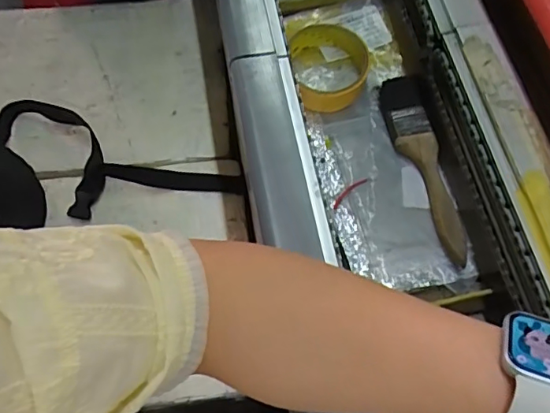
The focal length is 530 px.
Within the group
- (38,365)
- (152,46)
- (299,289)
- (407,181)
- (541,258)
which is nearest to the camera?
(38,365)

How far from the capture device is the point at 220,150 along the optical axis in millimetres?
674

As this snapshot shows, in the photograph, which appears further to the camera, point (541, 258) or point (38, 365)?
point (541, 258)

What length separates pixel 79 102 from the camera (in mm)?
705

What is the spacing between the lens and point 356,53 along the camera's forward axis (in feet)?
1.789

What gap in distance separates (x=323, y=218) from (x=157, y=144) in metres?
0.363

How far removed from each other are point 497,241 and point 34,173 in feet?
1.780

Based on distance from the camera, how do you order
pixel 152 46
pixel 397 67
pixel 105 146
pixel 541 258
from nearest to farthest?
pixel 541 258 → pixel 397 67 → pixel 105 146 → pixel 152 46

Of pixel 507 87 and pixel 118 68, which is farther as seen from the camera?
pixel 118 68

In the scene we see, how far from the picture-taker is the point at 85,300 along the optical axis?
0.249 metres

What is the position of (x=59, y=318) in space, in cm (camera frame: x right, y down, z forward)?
(-9.7, 5.0, 23.7)

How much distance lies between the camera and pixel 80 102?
0.705 metres

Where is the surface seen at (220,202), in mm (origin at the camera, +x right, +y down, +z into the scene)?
(-67, -4, 647)

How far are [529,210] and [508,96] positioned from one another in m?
0.097

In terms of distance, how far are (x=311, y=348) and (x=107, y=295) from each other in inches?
4.29

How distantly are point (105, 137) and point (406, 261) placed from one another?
422 millimetres

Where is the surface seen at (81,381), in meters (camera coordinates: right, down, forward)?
(-0.091, 0.082, 0.247)

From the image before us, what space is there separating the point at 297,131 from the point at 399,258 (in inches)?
5.84

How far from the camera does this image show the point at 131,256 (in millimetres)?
289

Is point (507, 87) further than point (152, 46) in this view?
No

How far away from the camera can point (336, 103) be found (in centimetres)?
52.5

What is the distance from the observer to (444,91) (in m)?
0.460

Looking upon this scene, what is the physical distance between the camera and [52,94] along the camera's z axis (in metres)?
0.715
